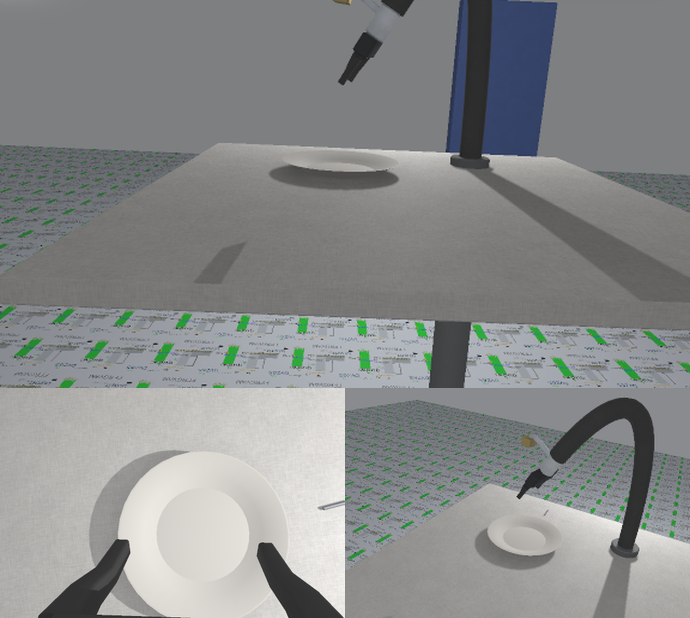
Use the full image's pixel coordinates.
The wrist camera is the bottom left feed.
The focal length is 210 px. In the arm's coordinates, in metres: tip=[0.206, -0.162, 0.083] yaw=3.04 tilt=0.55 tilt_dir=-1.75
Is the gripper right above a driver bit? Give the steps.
Driver bit: at (335, 505)
Where the gripper would land: (188, 537)
Error right in the image ~ 0.231 m
Error up in the image ~ 0.054 m
Image right, in the arm's axes = (cos(yaw), sin(yaw)) = (cos(3.04), sin(3.04)) = (-0.995, 0.101)
Image up, in the arm's axes = (-sin(yaw), cos(yaw)) = (-0.101, -0.995)
Move = error right * image right + error up * image up = 0.231 * (-0.995, 0.101) + 0.054 * (-0.101, -0.995) = (-0.235, -0.030) m
Target = tip + move = (0.206, -0.162) + (-0.235, -0.030) = (-0.029, -0.192) m
Distance to move = sqrt((-0.235)**2 + (-0.030)**2) = 0.237 m
Lined up (within 0.02 m)? 0.237 >= 0.02, so no
